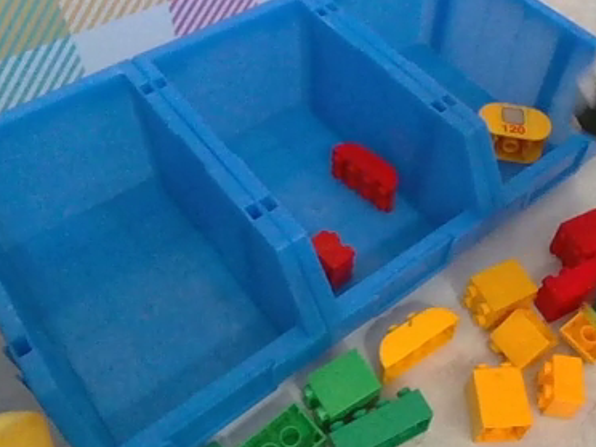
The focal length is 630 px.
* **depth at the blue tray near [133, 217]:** 50 cm
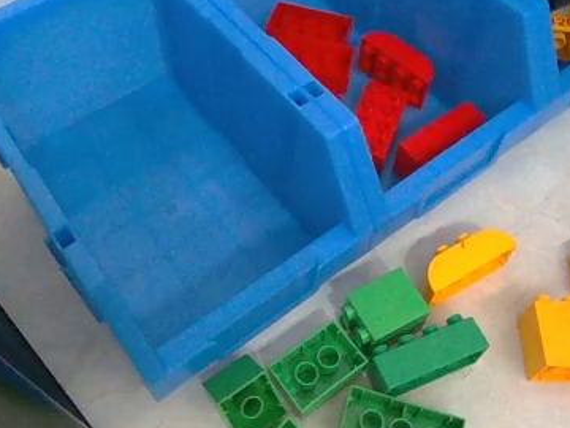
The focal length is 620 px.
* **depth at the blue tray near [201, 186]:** 44 cm
